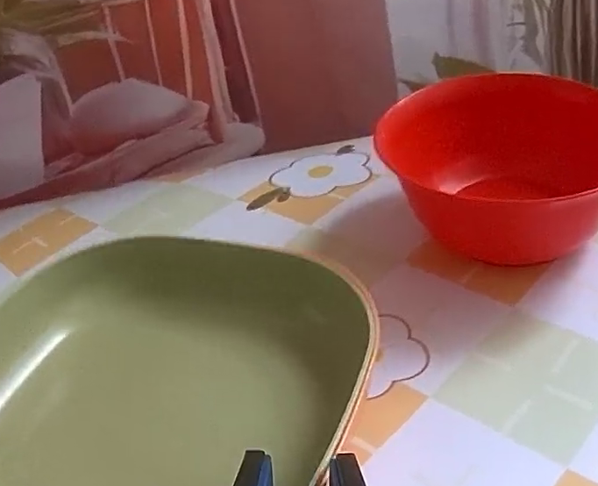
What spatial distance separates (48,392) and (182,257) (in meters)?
0.064

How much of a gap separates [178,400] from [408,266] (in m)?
0.136

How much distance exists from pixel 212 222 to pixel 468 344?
0.162m

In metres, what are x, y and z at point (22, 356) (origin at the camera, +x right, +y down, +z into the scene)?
(-0.096, 0.037, 0.210)

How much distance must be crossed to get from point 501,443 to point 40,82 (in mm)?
402

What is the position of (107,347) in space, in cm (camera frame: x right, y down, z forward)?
(-6.5, 3.5, 21.3)

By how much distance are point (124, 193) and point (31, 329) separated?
0.205 m

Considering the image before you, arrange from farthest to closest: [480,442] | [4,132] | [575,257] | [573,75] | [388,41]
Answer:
[573,75]
[388,41]
[4,132]
[575,257]
[480,442]

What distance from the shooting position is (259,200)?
362 millimetres

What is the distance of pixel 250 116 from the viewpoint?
0.519m

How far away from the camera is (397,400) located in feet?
0.764

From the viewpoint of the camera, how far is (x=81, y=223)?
384 mm

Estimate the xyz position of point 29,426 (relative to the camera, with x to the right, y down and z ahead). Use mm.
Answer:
(-88, 58, 194)

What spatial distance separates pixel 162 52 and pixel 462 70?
24.5 centimetres

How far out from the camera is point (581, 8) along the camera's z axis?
1.680ft

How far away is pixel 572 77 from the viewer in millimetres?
547

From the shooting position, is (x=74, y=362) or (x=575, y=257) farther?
(x=575, y=257)

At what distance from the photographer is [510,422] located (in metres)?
0.213

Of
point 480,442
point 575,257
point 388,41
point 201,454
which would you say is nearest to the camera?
point 201,454

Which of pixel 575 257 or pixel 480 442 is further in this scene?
pixel 575 257

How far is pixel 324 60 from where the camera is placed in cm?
50.6

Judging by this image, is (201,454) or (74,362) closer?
(201,454)

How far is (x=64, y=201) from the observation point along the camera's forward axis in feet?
1.394
